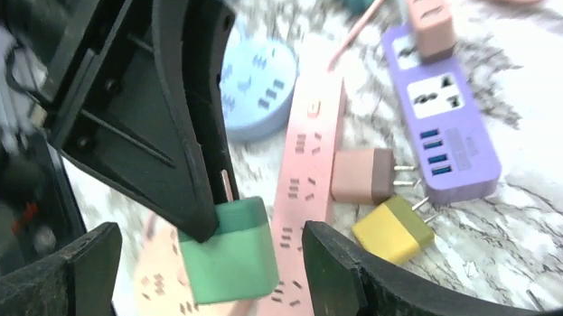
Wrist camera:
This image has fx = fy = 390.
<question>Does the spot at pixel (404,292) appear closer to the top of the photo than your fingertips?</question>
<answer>No.</answer>
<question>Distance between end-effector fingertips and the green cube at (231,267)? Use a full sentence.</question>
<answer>The green cube at (231,267) is located 36 millimetres from the end effector's fingertips.</answer>
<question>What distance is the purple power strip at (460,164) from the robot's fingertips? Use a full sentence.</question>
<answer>The gap between the jaw tips and the purple power strip at (460,164) is about 215 millimetres.</answer>
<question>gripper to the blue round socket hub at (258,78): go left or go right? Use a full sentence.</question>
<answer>To center on the blue round socket hub at (258,78), the arm must translate right.</answer>
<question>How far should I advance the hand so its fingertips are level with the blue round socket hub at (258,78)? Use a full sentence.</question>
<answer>For the fingertips to be even with the blue round socket hub at (258,78), the arm must advance 246 millimetres.</answer>
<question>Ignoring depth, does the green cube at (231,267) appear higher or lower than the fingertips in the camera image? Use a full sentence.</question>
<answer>The green cube at (231,267) is lower in the camera image.</answer>
